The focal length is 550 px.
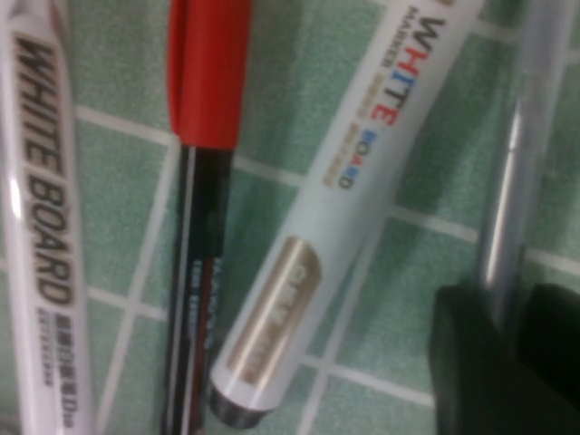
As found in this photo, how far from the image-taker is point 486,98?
115 millimetres

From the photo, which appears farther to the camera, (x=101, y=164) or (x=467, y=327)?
(x=101, y=164)

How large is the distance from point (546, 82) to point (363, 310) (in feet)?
0.205

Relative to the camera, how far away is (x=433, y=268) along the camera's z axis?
0.408 feet

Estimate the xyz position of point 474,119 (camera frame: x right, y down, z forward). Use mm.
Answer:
(40, -22, 116)

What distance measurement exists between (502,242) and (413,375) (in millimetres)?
40

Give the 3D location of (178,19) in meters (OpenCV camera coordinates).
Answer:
(-0.020, -0.040, 0.108)

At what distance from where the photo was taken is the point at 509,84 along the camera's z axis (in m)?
0.113

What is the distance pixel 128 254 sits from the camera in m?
0.131

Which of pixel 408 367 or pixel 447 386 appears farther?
pixel 408 367

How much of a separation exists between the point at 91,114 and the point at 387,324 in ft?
0.276

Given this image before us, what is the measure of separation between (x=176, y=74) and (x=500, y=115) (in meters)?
0.067

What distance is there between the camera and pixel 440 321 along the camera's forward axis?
0.361 feet

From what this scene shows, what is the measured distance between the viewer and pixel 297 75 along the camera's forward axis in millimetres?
116

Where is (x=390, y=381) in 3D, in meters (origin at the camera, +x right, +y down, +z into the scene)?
(0.026, 0.038, 0.134)

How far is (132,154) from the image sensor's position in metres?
0.126

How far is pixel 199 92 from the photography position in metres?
0.108

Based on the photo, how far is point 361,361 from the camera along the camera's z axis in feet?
0.443

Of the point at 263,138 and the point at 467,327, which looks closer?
the point at 467,327

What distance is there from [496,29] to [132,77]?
0.077m

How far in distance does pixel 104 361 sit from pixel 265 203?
59 millimetres
